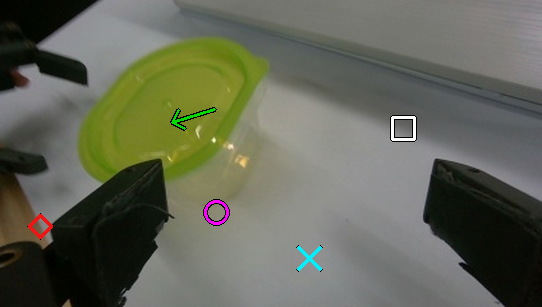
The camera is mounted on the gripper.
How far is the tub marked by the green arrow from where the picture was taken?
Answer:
Close to 17.2 cm.
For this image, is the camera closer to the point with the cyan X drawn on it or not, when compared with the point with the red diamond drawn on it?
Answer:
Yes.
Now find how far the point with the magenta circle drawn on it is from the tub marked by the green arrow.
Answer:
Roughly 6.3 cm.
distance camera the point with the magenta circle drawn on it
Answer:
17.9 cm from the camera.
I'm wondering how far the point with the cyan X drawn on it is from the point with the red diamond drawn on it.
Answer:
21.2 cm
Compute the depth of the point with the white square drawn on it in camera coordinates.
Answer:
That's 17.2 cm.
